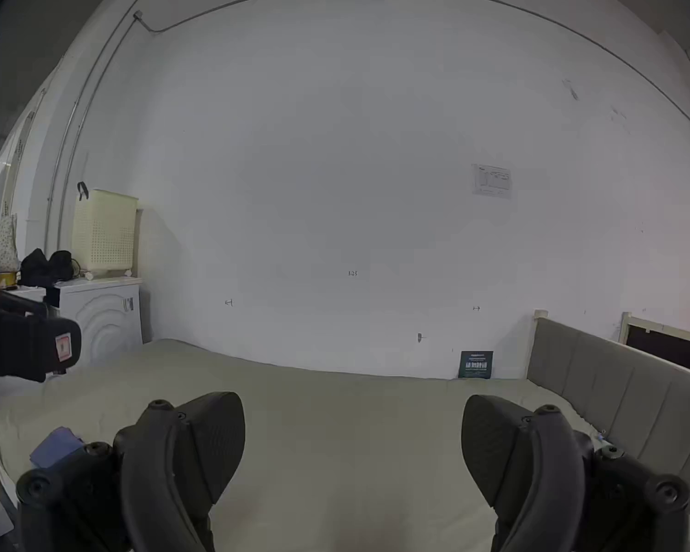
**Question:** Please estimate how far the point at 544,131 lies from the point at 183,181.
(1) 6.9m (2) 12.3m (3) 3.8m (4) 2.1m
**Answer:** (4) 2.1m

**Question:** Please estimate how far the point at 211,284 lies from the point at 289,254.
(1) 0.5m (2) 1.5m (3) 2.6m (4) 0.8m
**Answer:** (1) 0.5m

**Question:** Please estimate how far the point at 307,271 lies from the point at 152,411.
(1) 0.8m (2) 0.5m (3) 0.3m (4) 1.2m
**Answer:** (4) 1.2m

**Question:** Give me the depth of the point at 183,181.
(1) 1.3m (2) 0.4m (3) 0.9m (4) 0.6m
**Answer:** (1) 1.3m

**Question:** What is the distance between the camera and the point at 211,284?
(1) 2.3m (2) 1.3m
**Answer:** (2) 1.3m

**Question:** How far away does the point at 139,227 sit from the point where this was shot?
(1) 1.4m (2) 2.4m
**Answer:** (1) 1.4m

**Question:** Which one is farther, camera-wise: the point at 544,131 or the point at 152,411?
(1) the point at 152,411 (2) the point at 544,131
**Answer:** (2) the point at 544,131

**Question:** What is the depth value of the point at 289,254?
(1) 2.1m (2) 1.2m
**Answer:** (2) 1.2m

